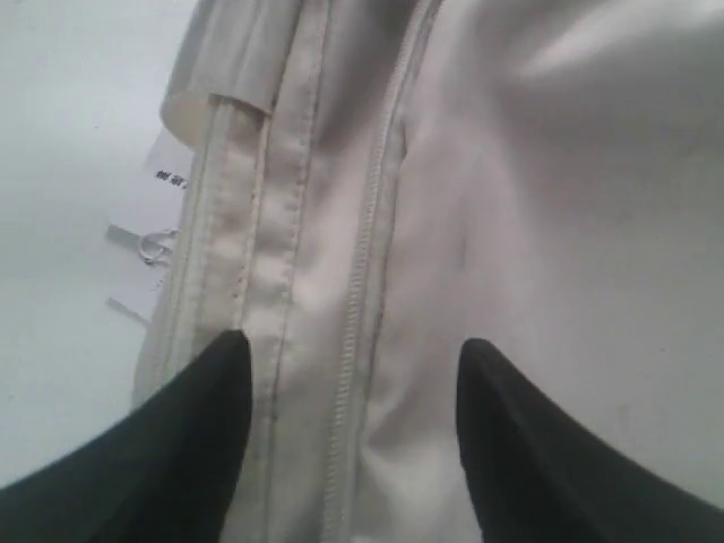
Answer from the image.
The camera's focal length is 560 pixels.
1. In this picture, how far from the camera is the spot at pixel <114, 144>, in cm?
~28.6 cm
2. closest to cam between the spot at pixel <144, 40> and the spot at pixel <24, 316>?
The spot at pixel <24, 316>
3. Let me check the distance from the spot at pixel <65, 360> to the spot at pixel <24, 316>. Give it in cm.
~3.0 cm
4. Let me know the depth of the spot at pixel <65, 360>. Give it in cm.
~25.6 cm
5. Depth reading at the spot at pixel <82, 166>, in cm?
~28.4 cm
